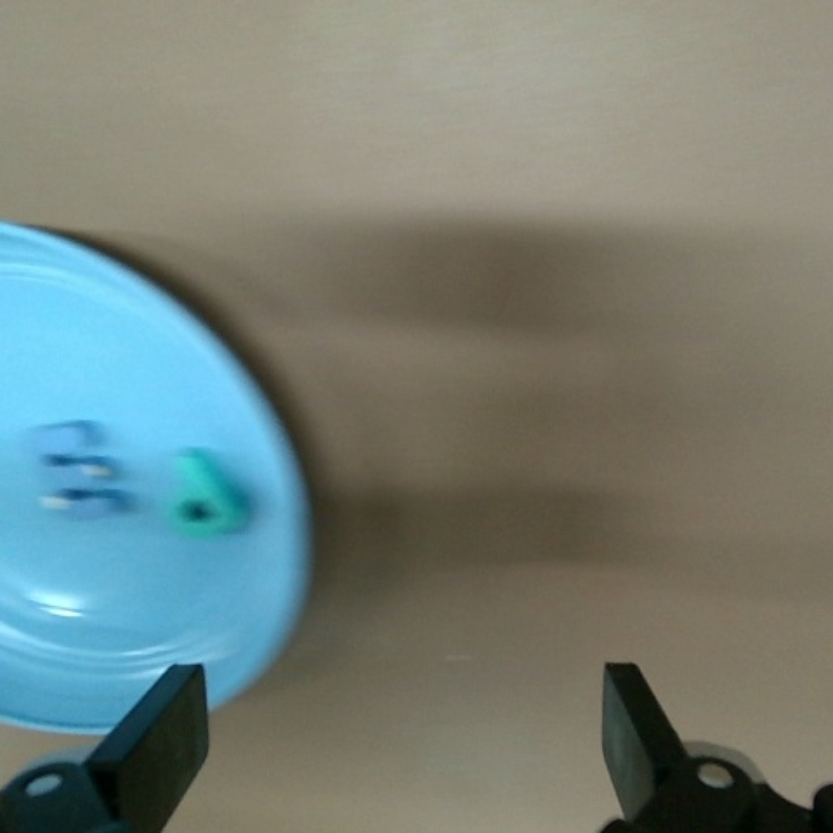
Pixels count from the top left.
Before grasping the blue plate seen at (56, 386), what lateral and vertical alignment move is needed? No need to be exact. Left 13 centimetres, up 7 centimetres.
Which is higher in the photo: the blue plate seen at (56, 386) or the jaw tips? The blue plate seen at (56, 386).
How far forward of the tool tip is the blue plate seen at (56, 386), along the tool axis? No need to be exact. Around 8 centimetres.
